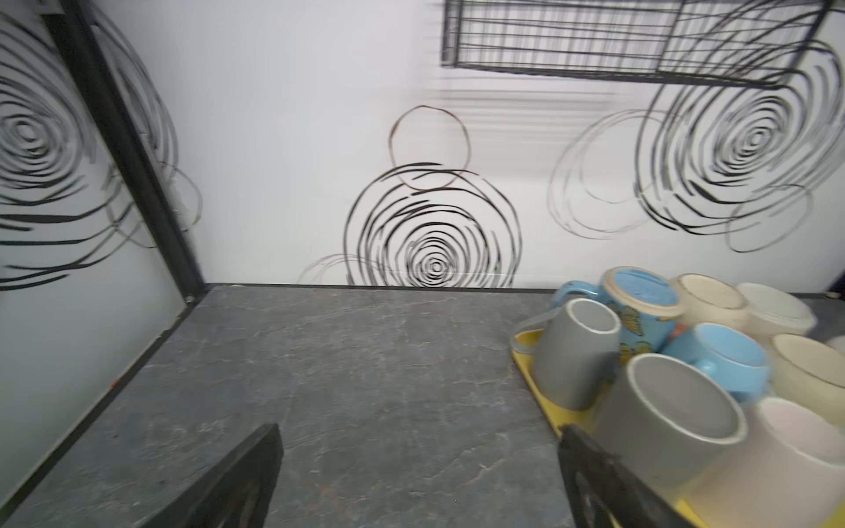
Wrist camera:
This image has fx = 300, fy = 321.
Determine if the yellow tray at (552, 413) is positioned left of the end effector. Answer yes or no.

No.

Could you estimate how far the butterfly mug at (635, 292) is from the fingertips of the gripper? A rough figure will do.

34 centimetres.

How far ahead along the tool axis is the yellow tray at (552, 413) from the TCP? A rough figure will do.

17 centimetres.

